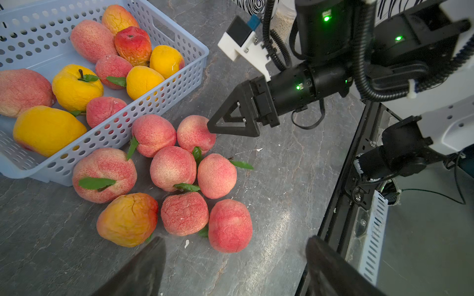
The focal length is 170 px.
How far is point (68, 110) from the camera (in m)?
0.298
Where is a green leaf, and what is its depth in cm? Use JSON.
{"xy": [91, 183], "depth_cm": 19.7}
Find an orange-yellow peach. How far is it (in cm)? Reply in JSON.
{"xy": [127, 220], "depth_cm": 20.8}
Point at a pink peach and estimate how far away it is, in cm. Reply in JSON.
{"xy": [173, 162], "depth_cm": 24.4}
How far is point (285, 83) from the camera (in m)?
0.225
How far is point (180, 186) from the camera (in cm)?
25.6
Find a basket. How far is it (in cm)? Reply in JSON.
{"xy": [47, 45], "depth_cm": 31.8}
